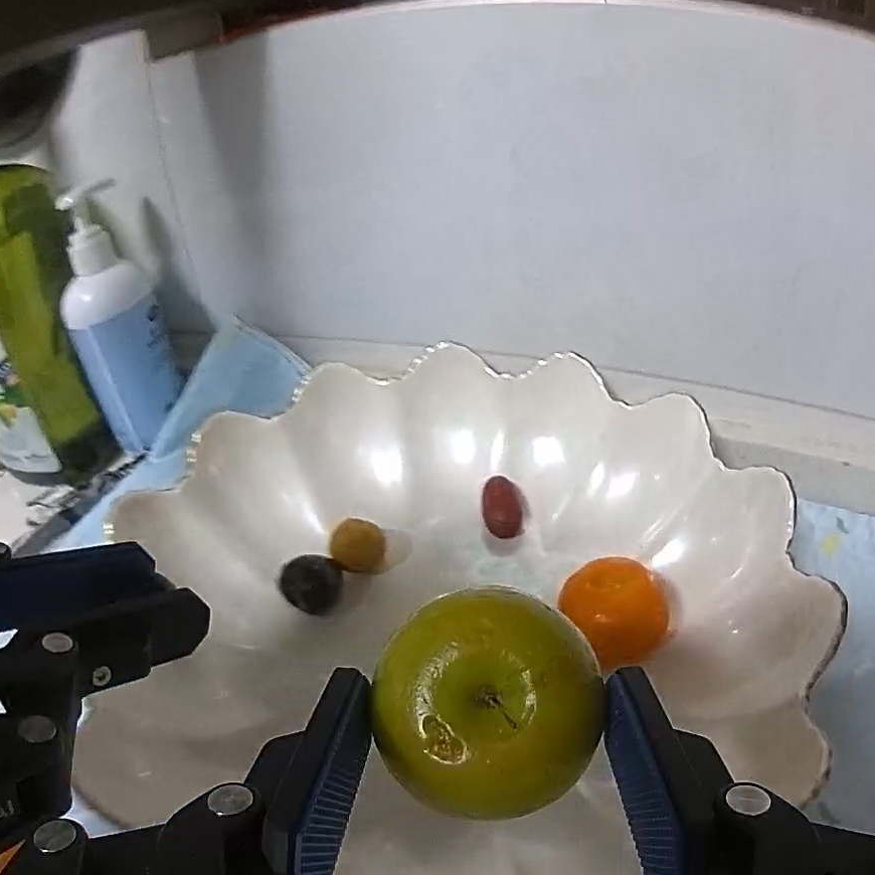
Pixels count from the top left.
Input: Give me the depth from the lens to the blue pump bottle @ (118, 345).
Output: The depth is 30.8cm.
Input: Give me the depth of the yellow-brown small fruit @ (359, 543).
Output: The depth is 27.0cm.
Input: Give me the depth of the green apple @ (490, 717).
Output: The depth is 10.4cm.
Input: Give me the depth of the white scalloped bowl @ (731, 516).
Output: The depth is 23.8cm.
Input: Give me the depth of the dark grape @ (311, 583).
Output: The depth is 25.5cm.
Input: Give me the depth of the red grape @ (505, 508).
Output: The depth is 29.3cm.
